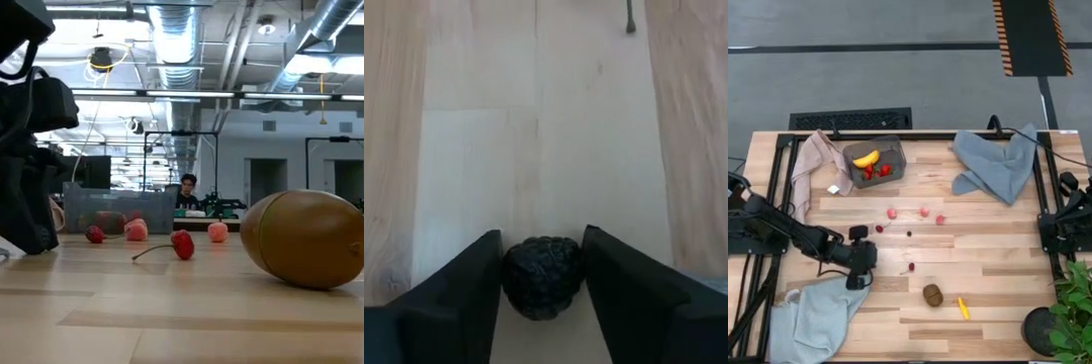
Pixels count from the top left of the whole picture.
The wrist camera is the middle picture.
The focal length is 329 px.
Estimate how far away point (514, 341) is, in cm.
10.5
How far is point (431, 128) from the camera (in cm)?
12.3
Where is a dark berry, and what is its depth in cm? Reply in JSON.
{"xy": [541, 277], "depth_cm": 9.2}
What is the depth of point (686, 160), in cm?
11.5
